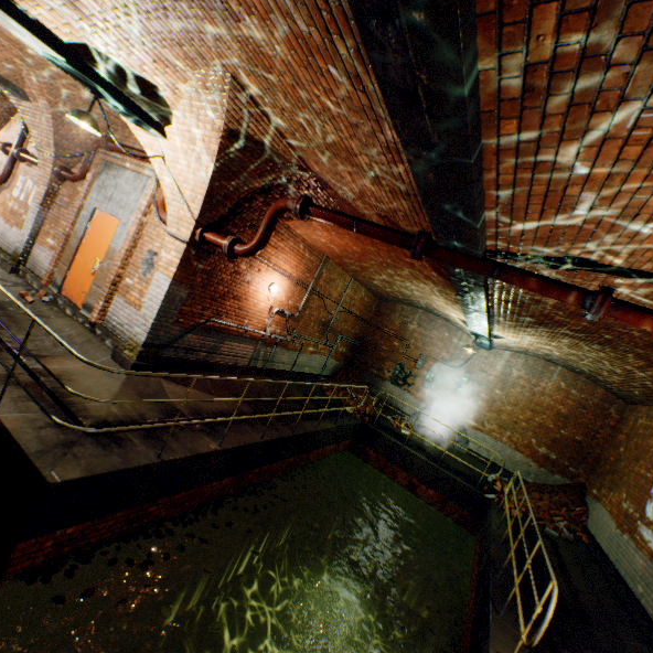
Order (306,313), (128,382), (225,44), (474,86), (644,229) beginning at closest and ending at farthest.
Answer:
(474,86), (644,229), (225,44), (128,382), (306,313)

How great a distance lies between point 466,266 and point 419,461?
8.94 metres

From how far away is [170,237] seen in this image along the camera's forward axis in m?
6.53

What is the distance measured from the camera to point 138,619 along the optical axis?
6.21 meters

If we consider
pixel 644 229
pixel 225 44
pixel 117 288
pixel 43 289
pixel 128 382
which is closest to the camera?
pixel 644 229

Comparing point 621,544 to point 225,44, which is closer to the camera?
point 225,44

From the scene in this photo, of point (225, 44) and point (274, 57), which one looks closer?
point (274, 57)

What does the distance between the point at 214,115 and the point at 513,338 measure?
912 centimetres

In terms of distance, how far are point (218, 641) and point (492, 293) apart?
30.8 ft

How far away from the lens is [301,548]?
11661mm

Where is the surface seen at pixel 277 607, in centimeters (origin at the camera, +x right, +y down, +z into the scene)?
(-132, 760, 935)

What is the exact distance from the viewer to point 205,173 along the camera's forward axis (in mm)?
5598

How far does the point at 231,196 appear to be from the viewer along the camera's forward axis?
6.07 m

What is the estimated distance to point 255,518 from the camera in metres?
8.61

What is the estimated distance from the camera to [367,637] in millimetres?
9889

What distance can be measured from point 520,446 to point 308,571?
835cm

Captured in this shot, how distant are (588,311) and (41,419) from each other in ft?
22.1

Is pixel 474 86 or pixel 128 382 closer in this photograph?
pixel 474 86

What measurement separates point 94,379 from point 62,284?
3.47m

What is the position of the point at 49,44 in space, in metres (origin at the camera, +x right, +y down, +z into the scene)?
(-3.22, -3.27, 4.22)

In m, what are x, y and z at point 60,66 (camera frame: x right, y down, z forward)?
(-3.45, -3.35, 4.69)

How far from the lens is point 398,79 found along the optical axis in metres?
2.08

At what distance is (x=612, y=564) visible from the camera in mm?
7436
